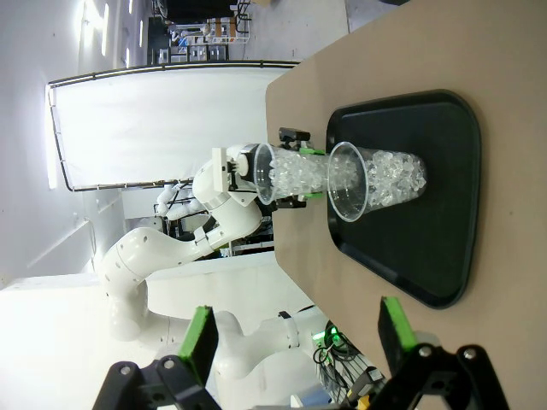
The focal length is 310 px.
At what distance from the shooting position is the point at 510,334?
0.235m

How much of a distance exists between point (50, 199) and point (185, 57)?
4179mm

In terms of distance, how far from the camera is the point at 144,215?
562.5 centimetres

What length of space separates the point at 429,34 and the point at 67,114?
2741 mm

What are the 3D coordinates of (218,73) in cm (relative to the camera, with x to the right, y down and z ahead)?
(-44.8, -114.6, 226.6)

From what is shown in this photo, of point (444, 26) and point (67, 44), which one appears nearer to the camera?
point (444, 26)

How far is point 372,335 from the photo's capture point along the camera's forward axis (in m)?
0.505

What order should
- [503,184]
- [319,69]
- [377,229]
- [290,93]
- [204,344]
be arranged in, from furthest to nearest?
[290,93] > [319,69] > [377,229] > [503,184] > [204,344]

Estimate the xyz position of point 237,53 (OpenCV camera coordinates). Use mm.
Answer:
(-673, -2969, 5066)

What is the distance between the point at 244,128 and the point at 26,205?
2.121 m

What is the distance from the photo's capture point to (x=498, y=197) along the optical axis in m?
0.250

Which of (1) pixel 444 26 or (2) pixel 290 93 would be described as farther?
(2) pixel 290 93

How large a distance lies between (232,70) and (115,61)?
418.0cm

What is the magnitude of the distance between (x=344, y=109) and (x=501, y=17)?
31.0cm

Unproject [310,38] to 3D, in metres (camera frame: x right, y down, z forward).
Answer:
(0.330, -1.578, 2.404)

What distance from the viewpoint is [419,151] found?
0.355 meters

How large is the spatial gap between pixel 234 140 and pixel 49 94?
1733 millimetres

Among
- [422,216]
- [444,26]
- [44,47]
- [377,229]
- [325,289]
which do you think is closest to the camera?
[444,26]

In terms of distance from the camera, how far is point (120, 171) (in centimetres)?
234.0

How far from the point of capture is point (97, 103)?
2.133 metres

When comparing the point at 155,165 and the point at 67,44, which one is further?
the point at 67,44

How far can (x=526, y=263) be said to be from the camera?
220 mm

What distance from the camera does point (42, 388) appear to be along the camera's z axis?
155.8 cm
